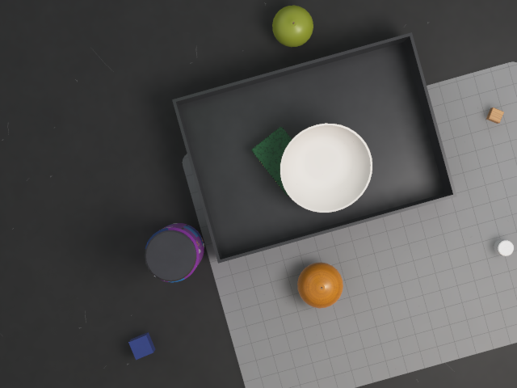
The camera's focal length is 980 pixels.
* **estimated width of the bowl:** 0.14 m
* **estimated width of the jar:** 0.08 m
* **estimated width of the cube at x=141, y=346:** 0.03 m
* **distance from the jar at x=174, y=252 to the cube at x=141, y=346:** 0.21 m
